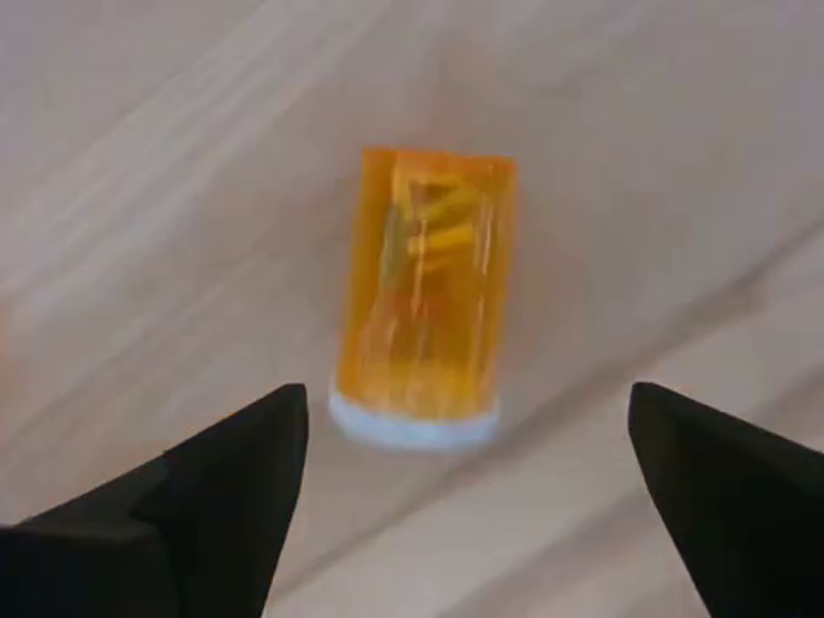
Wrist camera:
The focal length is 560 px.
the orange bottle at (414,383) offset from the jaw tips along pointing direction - 23 mm.
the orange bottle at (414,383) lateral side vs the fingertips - Left.
